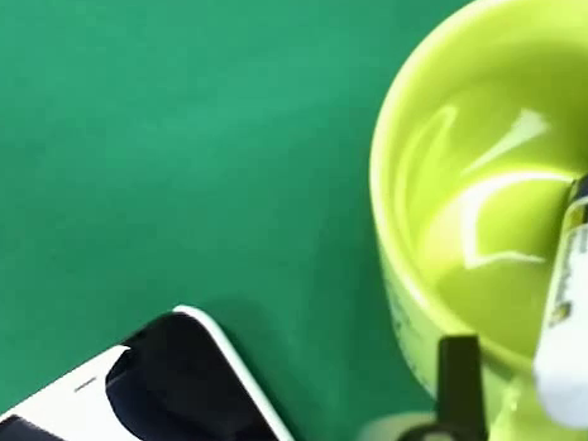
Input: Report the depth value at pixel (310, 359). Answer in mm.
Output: 261
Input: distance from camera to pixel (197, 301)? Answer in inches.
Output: 10.7
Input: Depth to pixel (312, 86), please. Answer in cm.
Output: 29.0
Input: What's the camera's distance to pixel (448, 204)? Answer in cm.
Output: 23.9
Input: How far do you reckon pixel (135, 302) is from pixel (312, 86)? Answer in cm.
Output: 8.3
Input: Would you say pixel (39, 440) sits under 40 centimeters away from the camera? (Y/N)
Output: Y.
